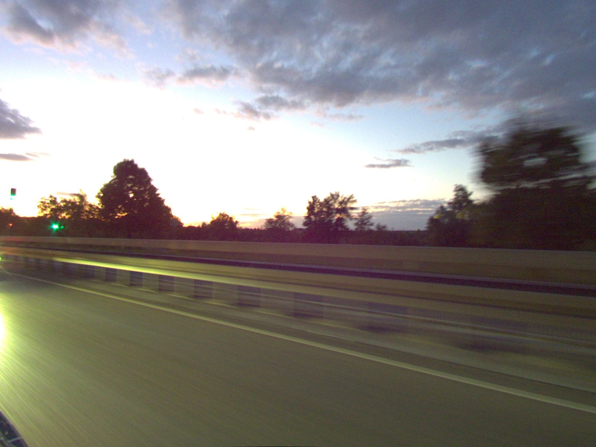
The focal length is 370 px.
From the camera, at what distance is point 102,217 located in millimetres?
45493

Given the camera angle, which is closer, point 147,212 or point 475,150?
point 475,150

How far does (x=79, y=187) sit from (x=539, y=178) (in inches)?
2171

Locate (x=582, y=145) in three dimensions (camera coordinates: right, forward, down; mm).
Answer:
(11759, 16034, -3128)

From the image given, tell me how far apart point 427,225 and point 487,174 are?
207 feet

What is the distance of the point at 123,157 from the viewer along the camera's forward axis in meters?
50.0

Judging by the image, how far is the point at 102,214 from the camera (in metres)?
45.4

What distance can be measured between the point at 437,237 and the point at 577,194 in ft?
215

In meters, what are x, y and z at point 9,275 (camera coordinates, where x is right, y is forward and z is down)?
(-9.57, 11.84, 1.68)

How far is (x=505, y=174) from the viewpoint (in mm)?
16482

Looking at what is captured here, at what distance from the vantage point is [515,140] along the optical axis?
690 inches

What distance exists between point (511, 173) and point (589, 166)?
341cm

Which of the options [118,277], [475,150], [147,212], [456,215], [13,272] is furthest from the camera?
[456,215]

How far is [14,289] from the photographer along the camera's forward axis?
8920 millimetres

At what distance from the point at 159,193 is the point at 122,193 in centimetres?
476

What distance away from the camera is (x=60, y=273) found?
1220cm

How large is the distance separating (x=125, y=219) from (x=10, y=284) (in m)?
40.2

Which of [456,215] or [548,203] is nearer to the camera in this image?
[548,203]

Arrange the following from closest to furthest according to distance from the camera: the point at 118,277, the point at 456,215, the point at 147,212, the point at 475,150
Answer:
the point at 118,277, the point at 475,150, the point at 147,212, the point at 456,215

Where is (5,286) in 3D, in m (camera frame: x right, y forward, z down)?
(-7.70, 9.39, 1.61)

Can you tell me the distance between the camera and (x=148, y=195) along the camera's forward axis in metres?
50.9

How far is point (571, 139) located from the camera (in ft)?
53.6

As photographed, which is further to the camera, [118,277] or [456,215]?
[456,215]
